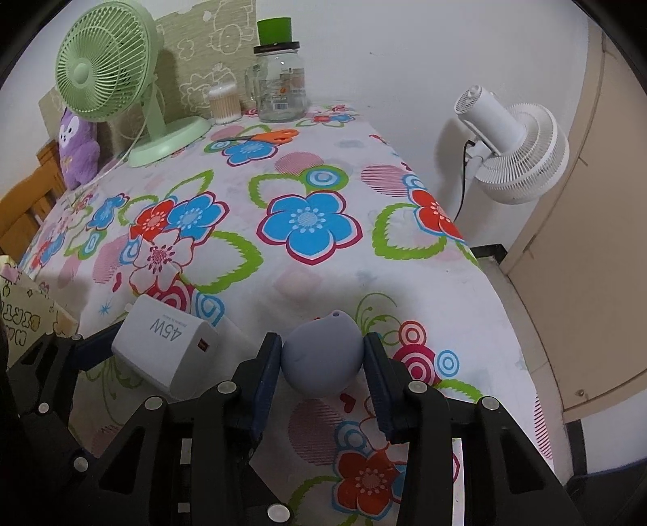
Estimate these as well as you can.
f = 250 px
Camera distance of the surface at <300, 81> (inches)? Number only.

11.9

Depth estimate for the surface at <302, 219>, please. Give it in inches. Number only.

7.7

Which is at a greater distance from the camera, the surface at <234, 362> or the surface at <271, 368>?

surface at <234, 362>

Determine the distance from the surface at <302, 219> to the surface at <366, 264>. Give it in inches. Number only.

2.6

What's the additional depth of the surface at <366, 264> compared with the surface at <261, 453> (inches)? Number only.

2.7

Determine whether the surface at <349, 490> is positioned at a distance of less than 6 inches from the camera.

Yes

